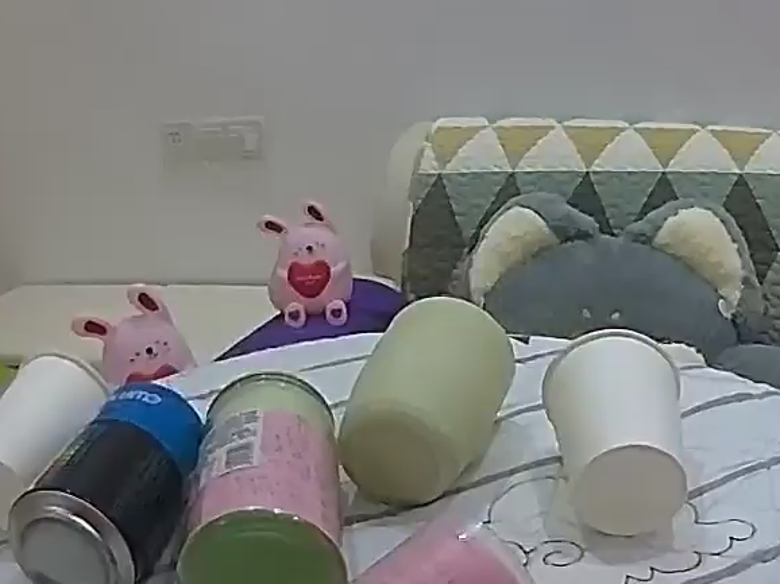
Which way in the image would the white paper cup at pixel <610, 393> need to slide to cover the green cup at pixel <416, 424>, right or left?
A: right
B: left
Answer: B
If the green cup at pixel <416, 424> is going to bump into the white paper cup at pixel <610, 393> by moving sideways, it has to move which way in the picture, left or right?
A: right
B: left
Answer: A
